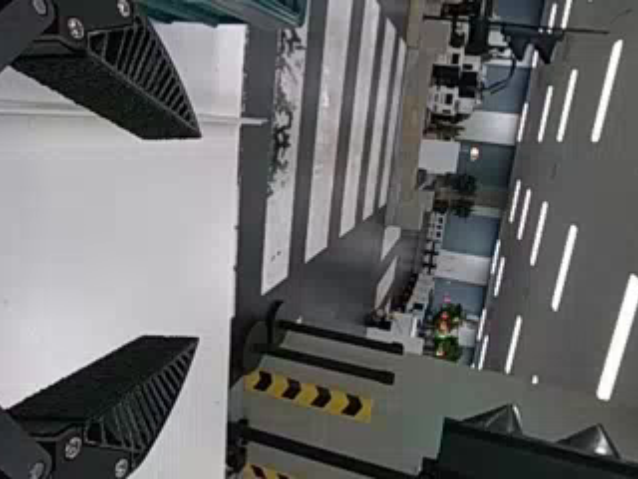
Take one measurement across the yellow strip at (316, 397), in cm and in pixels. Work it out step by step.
Physical span: about 78.5 cm
Edges: (245, 379), (371, 411)
Apparent span = sqrt((371 - 245)^2 + (411 - 379)^2) = 130 px
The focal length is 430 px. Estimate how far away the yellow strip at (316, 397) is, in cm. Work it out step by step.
Depth = focal length * physical span / apparent span = 430 * 78.5 / 130 = 259.7 cm
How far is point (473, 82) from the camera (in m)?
9.014
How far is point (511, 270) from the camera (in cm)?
1042.2
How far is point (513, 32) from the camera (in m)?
5.668
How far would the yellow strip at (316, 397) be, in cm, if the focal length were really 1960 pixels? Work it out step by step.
Depth = focal length * physical span / apparent span = 1960 * 78.5 / 130 = 1183.5 cm
